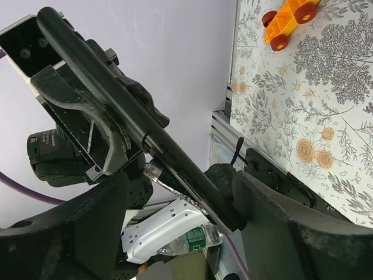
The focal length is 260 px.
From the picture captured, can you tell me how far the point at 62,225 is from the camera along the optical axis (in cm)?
7.1

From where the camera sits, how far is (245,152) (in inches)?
23.76

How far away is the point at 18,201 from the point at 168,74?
0.533 m

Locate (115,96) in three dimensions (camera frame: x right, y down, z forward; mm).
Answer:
(-35, -22, 126)

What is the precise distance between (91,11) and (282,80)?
42.7cm

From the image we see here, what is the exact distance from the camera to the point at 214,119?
75.4 cm

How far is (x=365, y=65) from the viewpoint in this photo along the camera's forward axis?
12.22 inches

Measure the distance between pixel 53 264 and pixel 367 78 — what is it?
1.200 feet

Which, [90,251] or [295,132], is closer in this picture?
[90,251]

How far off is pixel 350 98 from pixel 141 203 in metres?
0.308

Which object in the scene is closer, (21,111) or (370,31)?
(370,31)

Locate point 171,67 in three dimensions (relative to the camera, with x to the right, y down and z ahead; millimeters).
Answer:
(-37, -187, 666)

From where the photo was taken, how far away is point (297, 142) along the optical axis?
0.438 meters

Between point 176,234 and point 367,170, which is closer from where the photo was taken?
point 367,170

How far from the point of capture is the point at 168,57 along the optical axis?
0.652m

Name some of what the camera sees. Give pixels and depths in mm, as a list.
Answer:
- remote (123, 111): 126 mm
- orange toy car (288, 18): 398 mm

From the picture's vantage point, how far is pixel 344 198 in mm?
360

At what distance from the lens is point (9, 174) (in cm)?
65.4
